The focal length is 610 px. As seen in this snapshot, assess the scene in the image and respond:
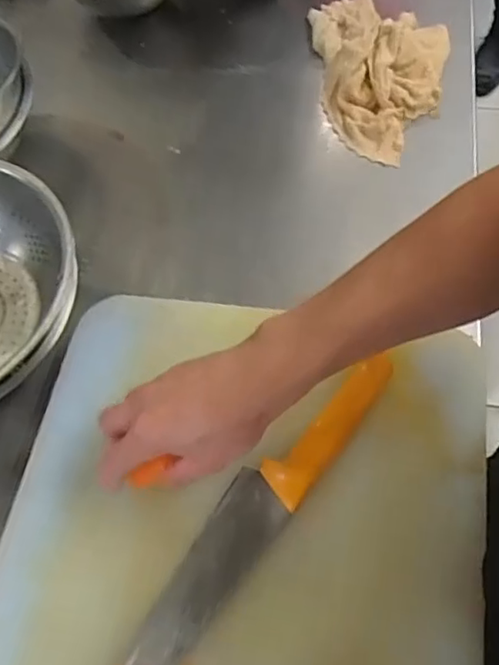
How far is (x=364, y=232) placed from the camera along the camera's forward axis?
63.7 cm

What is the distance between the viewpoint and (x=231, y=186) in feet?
2.119

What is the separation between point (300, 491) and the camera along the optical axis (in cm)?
43.1

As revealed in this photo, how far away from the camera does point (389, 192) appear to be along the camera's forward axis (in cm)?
61.6

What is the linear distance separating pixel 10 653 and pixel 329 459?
250 mm

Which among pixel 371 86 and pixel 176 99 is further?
pixel 176 99

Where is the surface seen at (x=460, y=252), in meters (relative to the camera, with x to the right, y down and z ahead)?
(0.131, -0.050, 0.362)

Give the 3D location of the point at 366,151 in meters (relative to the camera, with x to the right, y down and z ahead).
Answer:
(0.124, -0.192, 0.617)

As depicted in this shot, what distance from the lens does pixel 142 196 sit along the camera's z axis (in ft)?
2.187

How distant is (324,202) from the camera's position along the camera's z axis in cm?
63.7

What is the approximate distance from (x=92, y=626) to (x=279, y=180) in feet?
1.414

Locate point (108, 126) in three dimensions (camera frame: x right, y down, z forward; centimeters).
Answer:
(-15.4, -23.0, 67.9)

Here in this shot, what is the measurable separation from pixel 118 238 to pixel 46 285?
0.139 metres

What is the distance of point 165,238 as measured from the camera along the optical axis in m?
0.656

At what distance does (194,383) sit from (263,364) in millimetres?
50

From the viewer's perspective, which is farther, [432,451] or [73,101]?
[73,101]

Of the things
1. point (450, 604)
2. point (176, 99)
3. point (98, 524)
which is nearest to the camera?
point (450, 604)

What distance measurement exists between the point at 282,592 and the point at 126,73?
59.3 centimetres

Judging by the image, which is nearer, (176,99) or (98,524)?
(98,524)

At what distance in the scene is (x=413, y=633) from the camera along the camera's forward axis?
15.59 inches

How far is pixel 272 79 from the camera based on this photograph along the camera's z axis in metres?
0.677

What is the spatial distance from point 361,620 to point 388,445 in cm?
11.3

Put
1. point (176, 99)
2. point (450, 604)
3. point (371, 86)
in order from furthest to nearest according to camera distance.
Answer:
point (176, 99)
point (371, 86)
point (450, 604)
